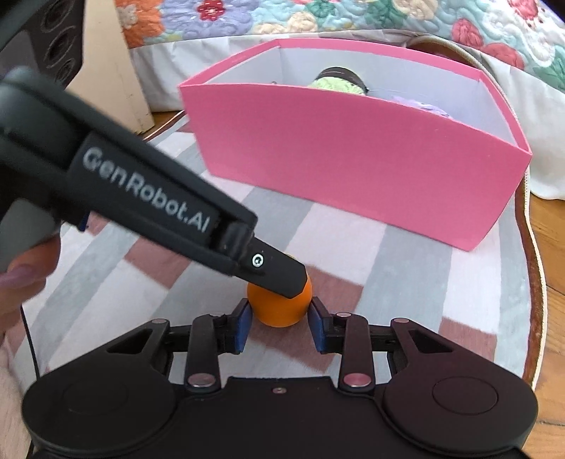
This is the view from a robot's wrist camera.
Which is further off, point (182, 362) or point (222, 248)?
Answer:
Farther: point (182, 362)
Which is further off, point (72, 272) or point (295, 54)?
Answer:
Farther: point (295, 54)
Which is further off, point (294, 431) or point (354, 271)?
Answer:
Farther: point (354, 271)
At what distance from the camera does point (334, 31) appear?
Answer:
Looks like 29.3 cm.
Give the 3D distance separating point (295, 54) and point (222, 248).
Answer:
approx 35.4 cm
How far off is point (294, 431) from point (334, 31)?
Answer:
roughly 44.4 cm
